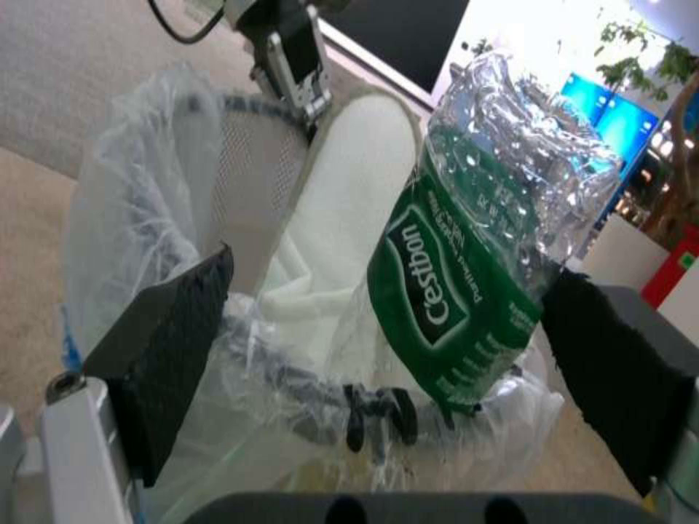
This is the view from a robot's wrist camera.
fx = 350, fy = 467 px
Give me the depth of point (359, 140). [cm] Looks like 25.7 centimetres.
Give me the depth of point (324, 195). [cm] Looks like 24.9 centimetres.
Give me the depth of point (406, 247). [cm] Looks like 11.8 centimetres.
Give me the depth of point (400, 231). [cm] Looks like 12.0 centimetres.
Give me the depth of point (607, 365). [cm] Looks like 9.0 centimetres.
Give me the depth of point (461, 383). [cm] Looks like 11.4 centimetres.
